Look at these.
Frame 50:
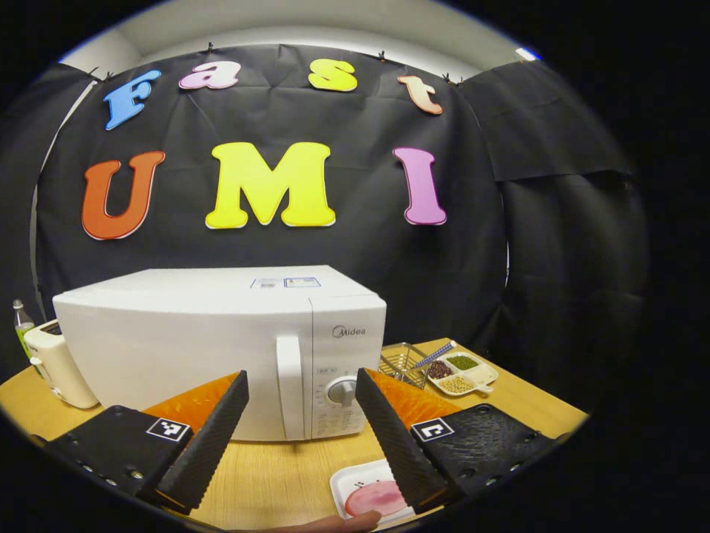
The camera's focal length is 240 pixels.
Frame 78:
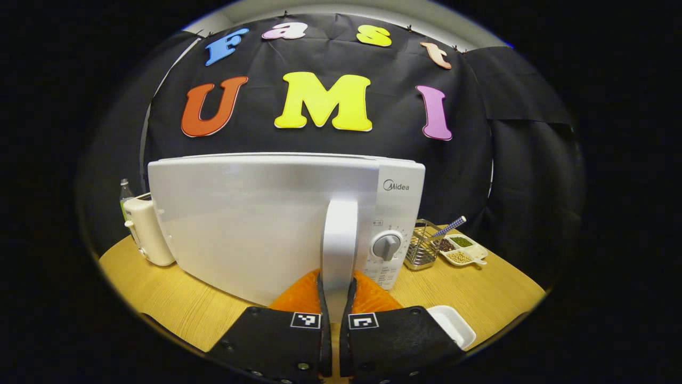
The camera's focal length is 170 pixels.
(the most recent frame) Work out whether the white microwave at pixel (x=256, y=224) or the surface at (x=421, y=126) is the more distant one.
the surface at (x=421, y=126)
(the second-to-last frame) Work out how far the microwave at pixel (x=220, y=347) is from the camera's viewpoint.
176 mm
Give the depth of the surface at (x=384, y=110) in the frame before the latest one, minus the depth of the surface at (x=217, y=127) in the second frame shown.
208 mm
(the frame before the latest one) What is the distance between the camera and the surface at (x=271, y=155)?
556 mm
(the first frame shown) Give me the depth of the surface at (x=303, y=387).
205 mm
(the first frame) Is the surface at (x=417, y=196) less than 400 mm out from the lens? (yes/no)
no
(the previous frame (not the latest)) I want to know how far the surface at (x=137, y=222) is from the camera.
408 mm
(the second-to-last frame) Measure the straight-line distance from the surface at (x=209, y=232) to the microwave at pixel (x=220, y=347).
445 mm
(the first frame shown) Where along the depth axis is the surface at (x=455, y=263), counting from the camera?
746 mm
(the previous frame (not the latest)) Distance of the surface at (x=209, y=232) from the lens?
502 mm
